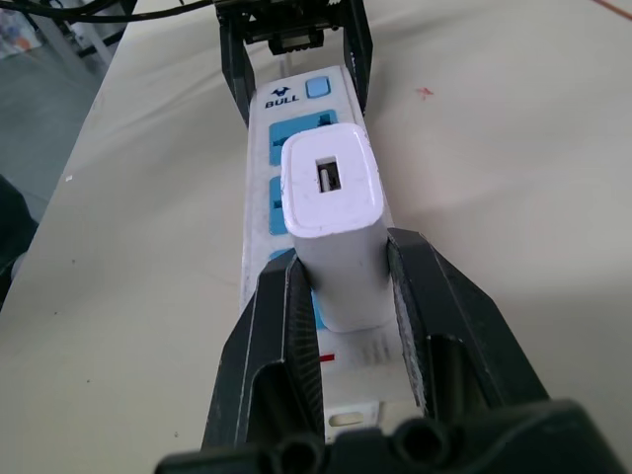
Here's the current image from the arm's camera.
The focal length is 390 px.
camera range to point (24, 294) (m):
0.207
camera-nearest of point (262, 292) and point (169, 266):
point (262, 292)
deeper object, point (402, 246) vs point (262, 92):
point (262, 92)
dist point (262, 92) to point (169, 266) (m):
0.101
